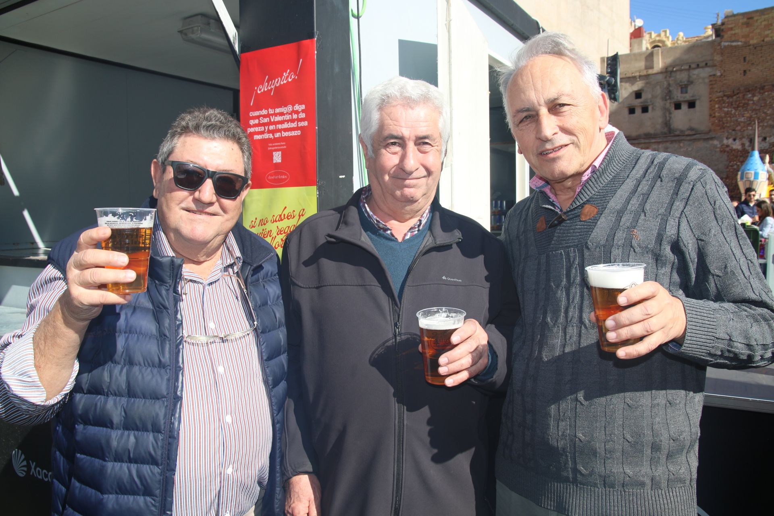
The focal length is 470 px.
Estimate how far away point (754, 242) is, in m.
5.590
